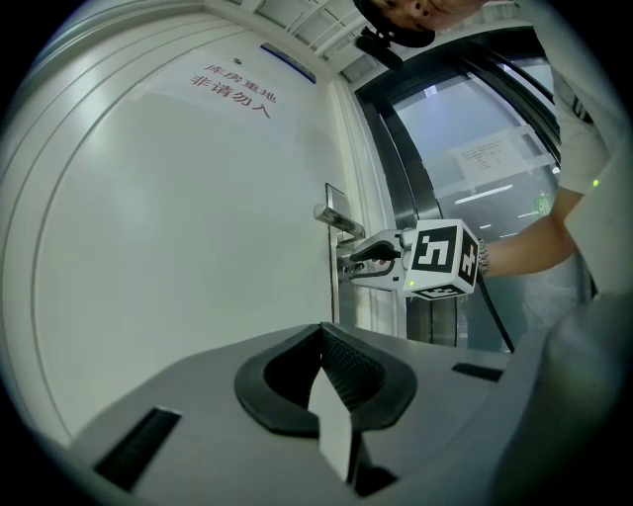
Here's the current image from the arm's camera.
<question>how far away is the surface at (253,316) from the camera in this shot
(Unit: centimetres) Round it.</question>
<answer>17</answer>
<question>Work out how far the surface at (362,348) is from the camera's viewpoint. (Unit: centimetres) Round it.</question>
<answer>7</answer>
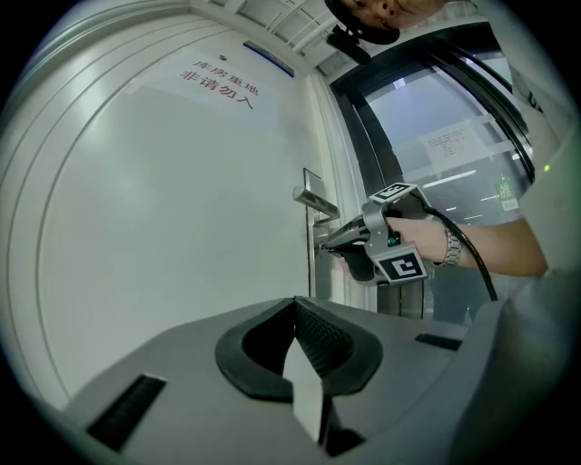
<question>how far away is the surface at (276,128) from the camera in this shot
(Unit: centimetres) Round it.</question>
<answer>29</answer>
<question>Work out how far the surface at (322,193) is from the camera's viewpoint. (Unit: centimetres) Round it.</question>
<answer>36</answer>
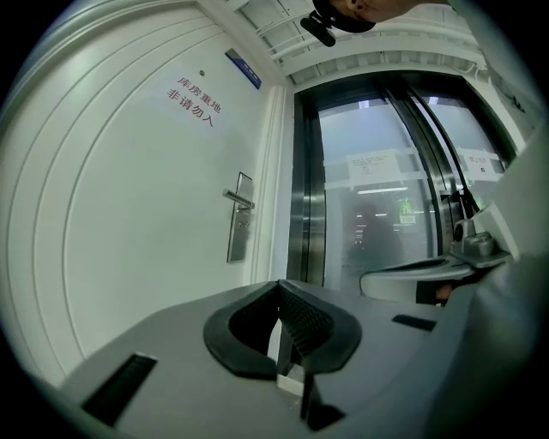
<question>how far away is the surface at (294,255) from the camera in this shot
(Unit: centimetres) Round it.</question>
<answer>71</answer>
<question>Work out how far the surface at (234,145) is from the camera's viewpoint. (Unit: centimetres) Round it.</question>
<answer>45</answer>
